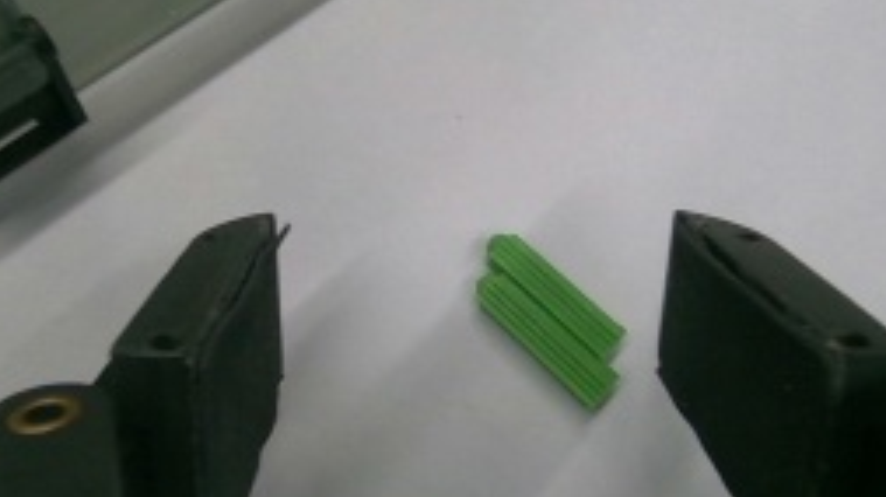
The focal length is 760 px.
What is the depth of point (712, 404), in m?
0.085
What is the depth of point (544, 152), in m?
0.137
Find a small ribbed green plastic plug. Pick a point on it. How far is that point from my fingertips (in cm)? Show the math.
Where the fingertips would meet: at (461, 278), depth: about 11.4 cm
Small ribbed green plastic plug: at (516, 260), depth: about 12.3 cm
Forward = object depth - fingertip depth = 12.3 - 11.4 = 0.9 cm
Right of the fingertips: about 1.0 cm
Down from the fingertips: about -0.2 cm
Total distance = sqrt(forward^2 + right^2 + down^2) = sqrt(0.9^2 + 1.0^2 + (-0.2)^2) = 1.4 cm
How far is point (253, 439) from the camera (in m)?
0.084
